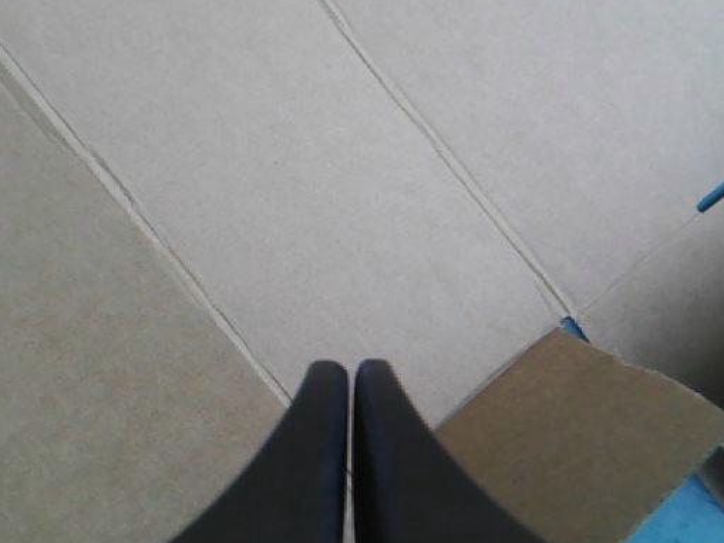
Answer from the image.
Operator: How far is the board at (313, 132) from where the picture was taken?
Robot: about 251 mm
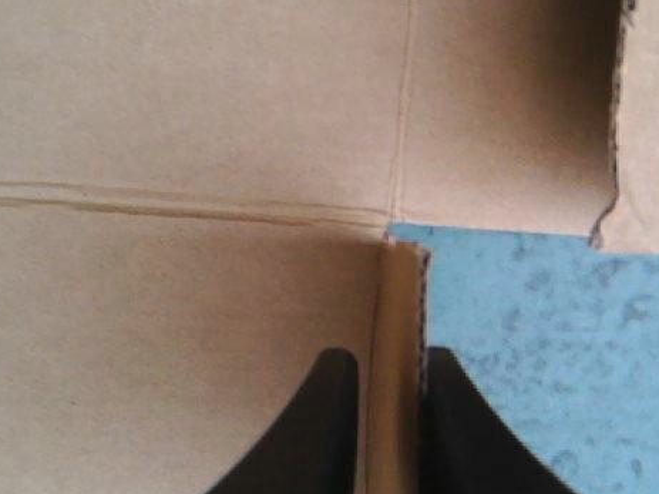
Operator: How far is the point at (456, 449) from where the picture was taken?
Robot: about 87 mm
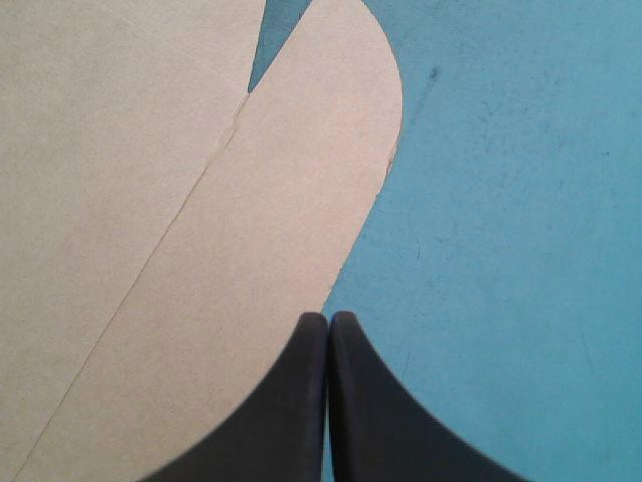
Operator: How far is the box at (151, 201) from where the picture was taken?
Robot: about 274 mm
